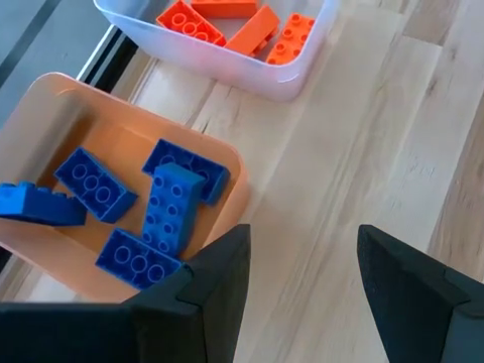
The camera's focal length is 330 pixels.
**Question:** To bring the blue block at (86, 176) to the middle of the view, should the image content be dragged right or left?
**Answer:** Right.

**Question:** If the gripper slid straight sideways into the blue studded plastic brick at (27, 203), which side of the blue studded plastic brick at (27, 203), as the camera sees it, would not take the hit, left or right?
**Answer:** Left.

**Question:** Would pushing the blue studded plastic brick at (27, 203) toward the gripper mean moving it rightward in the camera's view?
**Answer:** Yes.

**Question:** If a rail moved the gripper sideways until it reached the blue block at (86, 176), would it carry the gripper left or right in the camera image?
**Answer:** Left.

